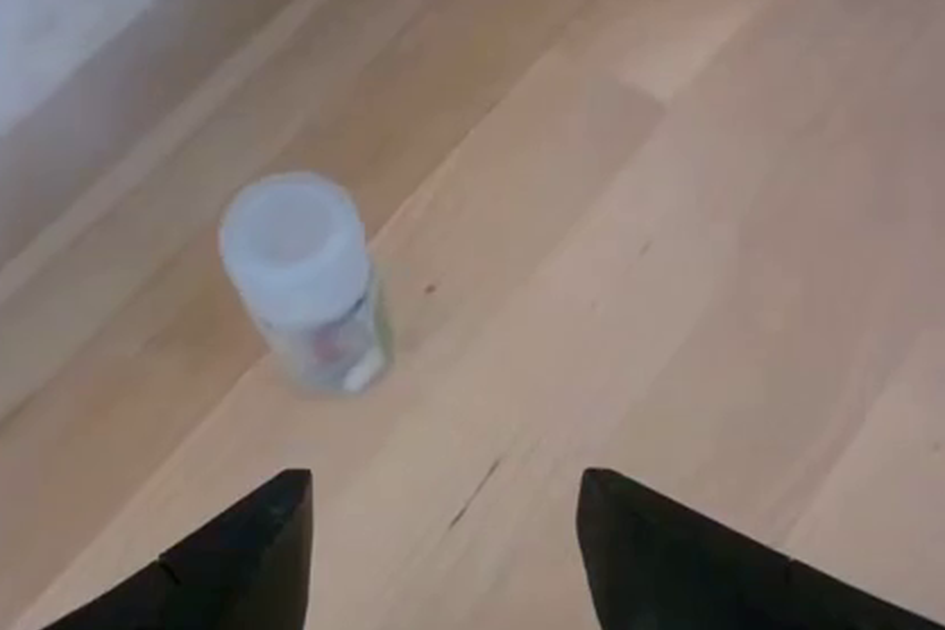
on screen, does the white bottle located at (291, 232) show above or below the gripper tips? above
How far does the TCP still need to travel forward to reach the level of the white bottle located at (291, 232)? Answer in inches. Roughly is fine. 3
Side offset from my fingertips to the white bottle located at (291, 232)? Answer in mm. 28 left
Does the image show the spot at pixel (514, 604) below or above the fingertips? below
